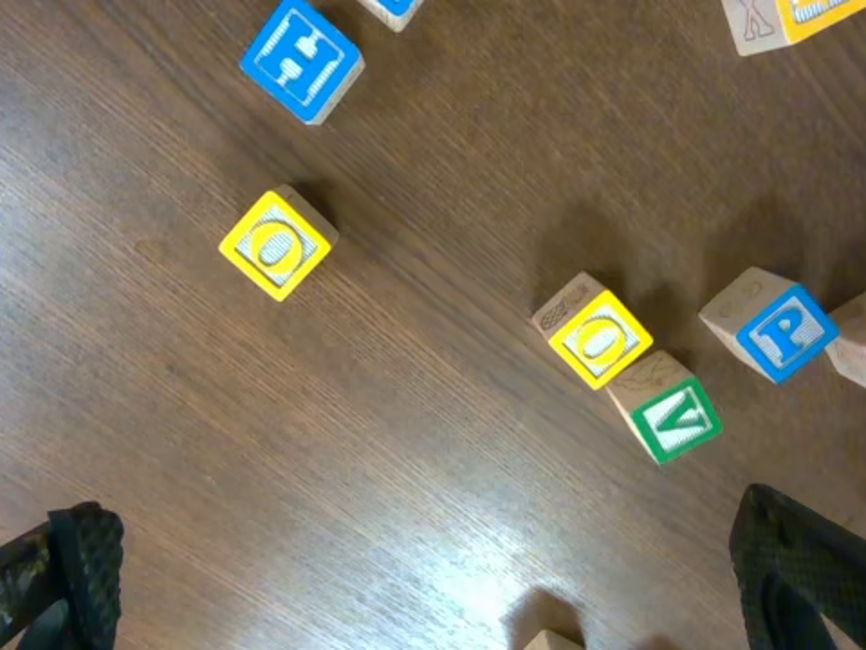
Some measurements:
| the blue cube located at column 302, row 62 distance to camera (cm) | 19.4 |
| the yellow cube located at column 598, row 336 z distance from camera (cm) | 22.5 |
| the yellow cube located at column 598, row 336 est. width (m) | 0.040 |
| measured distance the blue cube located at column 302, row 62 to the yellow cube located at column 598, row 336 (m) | 0.145 |
